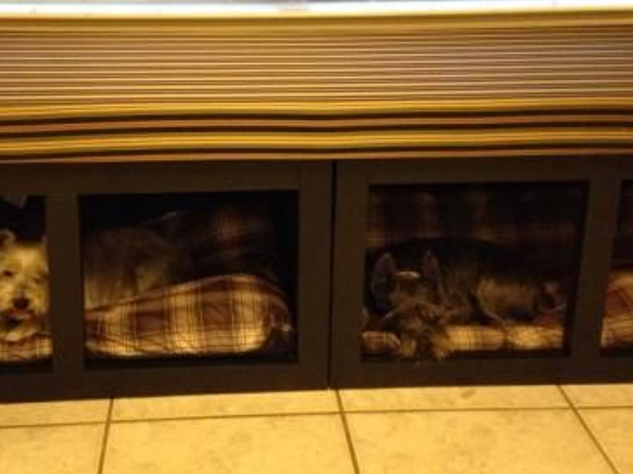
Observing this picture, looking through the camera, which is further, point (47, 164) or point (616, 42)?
point (616, 42)

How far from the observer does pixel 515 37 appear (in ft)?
7.19

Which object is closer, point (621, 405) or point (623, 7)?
point (621, 405)

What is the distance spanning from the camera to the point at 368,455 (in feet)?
5.56

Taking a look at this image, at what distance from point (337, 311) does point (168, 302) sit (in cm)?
35

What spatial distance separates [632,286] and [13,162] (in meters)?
1.29

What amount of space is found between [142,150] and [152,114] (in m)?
0.07

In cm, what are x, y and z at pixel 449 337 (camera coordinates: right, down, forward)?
(27, 20, 193)

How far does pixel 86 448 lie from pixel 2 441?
0.16 m

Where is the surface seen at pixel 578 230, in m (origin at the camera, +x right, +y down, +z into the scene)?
(0.51, -0.01, 1.85)

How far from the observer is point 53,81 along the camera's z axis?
5.73 ft

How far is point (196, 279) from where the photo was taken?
81.4 inches

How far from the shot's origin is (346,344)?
186 centimetres

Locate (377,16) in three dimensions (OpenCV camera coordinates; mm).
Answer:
(147, -531, 2239)

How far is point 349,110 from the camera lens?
1.66 m

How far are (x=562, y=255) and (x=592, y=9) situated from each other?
61 cm

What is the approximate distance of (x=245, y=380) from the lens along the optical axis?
1863mm

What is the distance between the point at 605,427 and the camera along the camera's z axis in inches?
71.0

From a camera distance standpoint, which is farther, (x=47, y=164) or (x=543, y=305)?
(x=543, y=305)

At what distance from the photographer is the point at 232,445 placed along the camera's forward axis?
171 centimetres

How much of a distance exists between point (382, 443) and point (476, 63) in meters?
0.80
